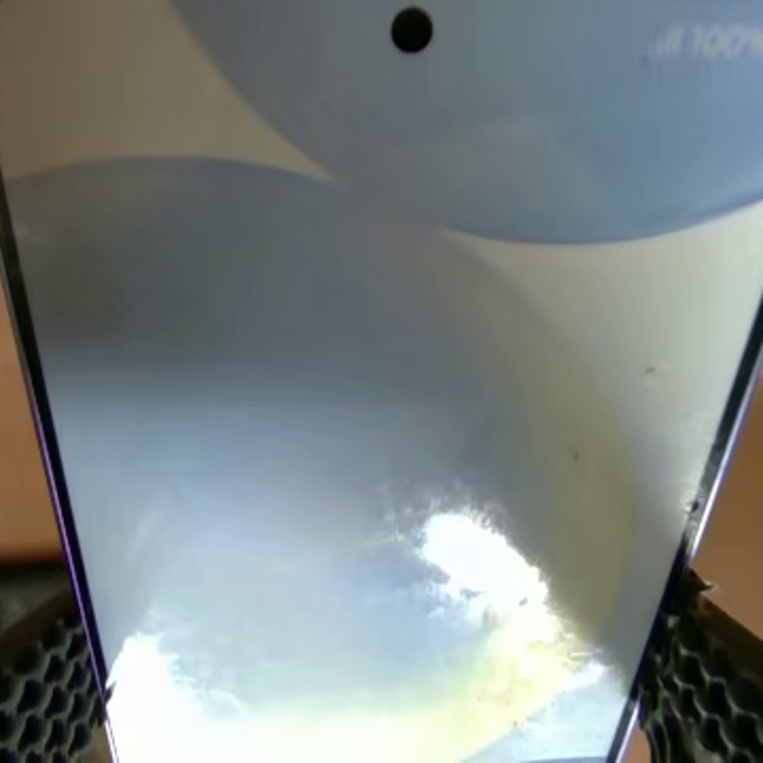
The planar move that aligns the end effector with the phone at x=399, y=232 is 0.6 centimeters right and 5.7 centimeters up.
